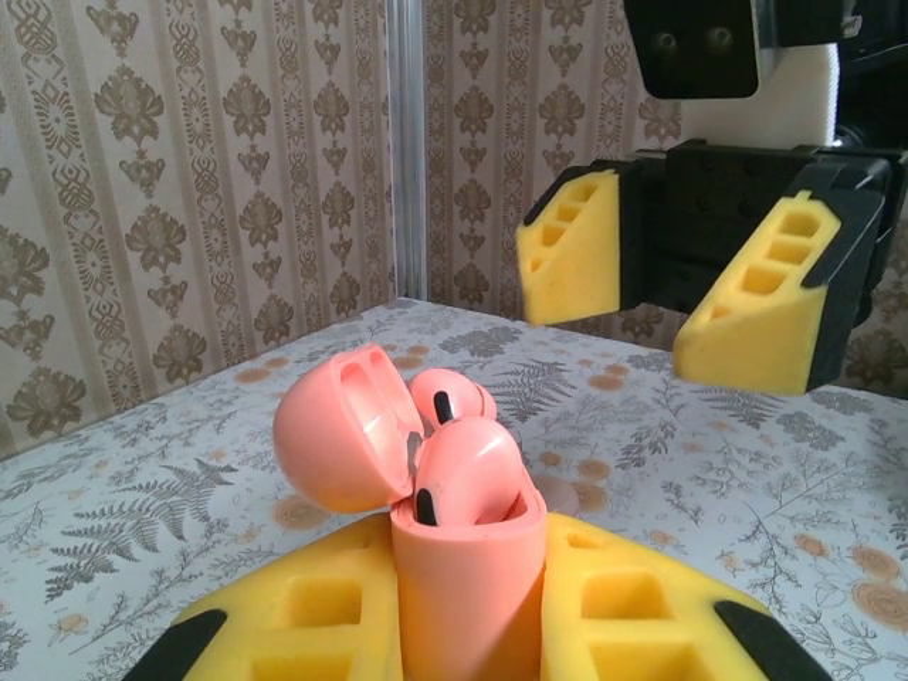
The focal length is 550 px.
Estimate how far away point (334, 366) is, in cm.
7.1
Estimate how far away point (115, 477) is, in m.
0.464
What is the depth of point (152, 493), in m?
0.444
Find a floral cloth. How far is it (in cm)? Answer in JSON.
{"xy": [152, 507], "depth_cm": 42.7}
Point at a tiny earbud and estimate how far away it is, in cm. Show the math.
Pixel: (471, 471)
Opposite edges: (417, 471), (524, 471)
Size in pixels = 524 - 417 = 107 px
Physical size: about 1.5 cm
Distance = focal length * physical size / size in pixels = 550 * 1.5 / 107 = 7.7 cm
